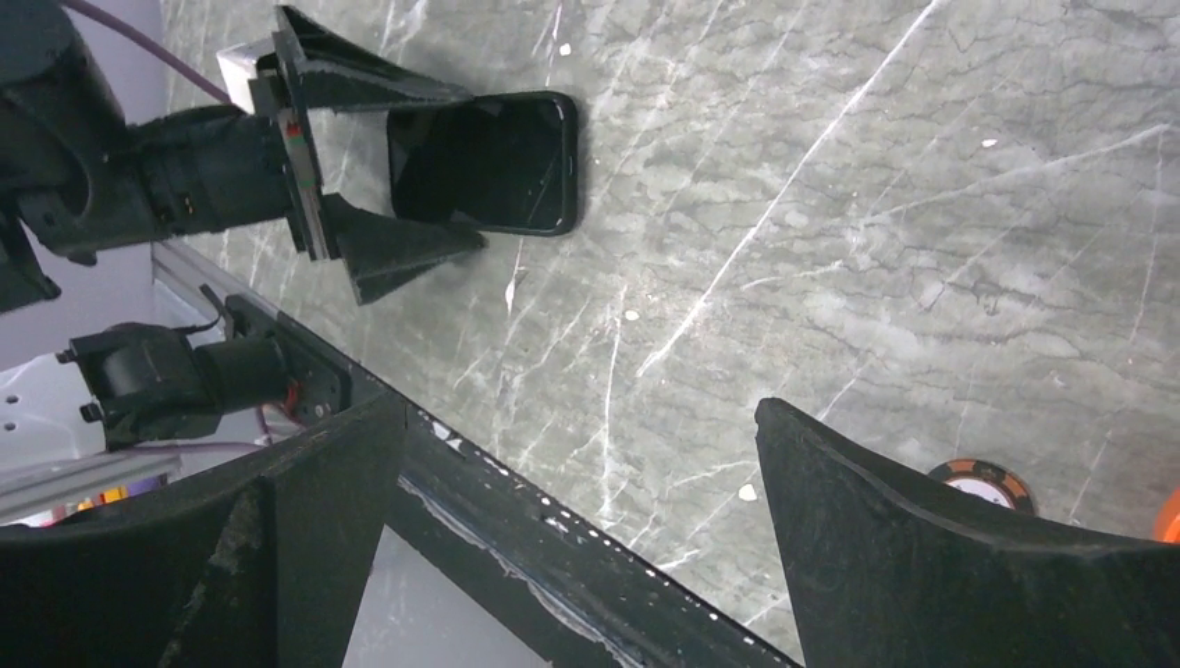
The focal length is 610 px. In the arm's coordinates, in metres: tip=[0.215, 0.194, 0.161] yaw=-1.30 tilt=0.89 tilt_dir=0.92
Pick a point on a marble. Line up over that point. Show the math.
Marble: pixel (874, 244)
Spot straight below the gripper: (795, 319)
Gap right in the picture ≈ 0.030 m
Gap up in the picture ≈ 0.034 m
Picture right, in the arm's axes = (cos(yaw), sin(yaw)) = (cos(-1.30), sin(-1.30)) = (0.267, -0.964)
Picture up, in the arm's axes = (-sin(yaw), cos(yaw)) = (0.964, 0.267)
Move = gap right × picture right + gap up × picture up = 0.030 × (0.267, -0.964) + 0.034 × (0.964, 0.267) = (0.041, -0.020) m
Target = tip + move = (0.215, 0.194) + (0.041, -0.020) = (0.256, 0.174) m
Distance to move = √(0.041² + (-0.020)²) = 0.046 m
Lined up to begin with (within 0.02 m)? 0.046 ≥ 0.02, so no
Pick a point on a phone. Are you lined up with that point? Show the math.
Phone: pixel (484, 152)
Spot straight below the gripper: (795, 319)
Gap right in the picture ≈ -0.181 m
Gap up in the picture ≈ 0.079 m
Picture right, in the arm's axes = (cos(yaw), sin(yaw)) = (cos(-1.30), sin(-1.30)) = (0.267, -0.964)
Picture up, in the arm's axes = (-sin(yaw), cos(yaw)) = (0.964, 0.267)
Move = gap right × picture right + gap up × picture up = -0.181 × (0.267, -0.964) + 0.079 × (0.964, 0.267) = (0.028, 0.196) m
Target = tip + move = (0.215, 0.194) + (0.028, 0.196) = (0.243, 0.390) m
Distance to move = √(0.028² + 0.196²) = 0.198 m
Lined up (within 0.02 m)? 0.198 ≥ 0.02, so no
